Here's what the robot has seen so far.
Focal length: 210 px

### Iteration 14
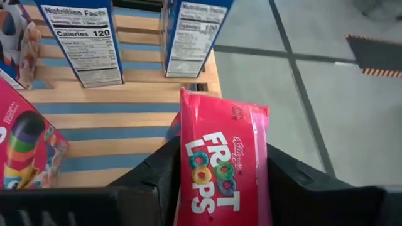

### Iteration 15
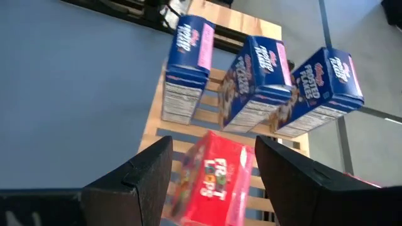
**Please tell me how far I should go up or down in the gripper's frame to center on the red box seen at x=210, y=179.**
4.1 centimeters down

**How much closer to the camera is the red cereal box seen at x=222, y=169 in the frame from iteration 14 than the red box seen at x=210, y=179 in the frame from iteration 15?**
7.2 centimeters

